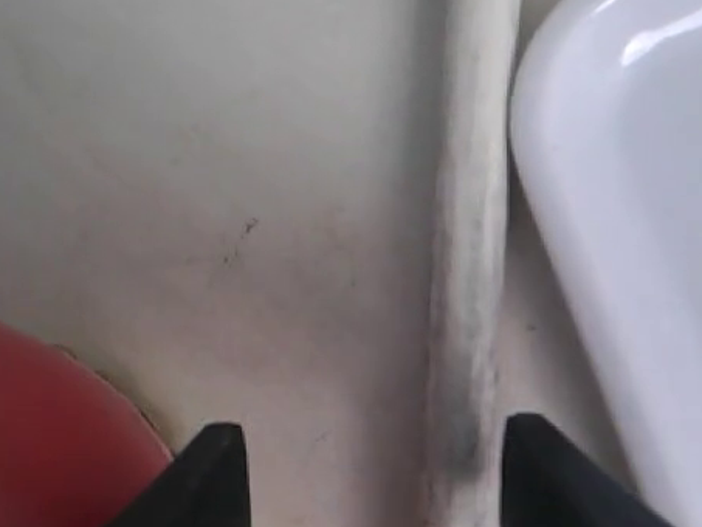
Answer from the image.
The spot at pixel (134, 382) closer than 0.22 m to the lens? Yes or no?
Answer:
yes
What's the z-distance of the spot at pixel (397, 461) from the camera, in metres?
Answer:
0.150 m
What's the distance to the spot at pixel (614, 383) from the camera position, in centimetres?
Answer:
13.8 cm
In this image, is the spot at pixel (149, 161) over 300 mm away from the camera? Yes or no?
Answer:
no
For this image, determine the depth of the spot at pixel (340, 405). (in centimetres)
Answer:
15.5 cm
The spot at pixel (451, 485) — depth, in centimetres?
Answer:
13.6 cm
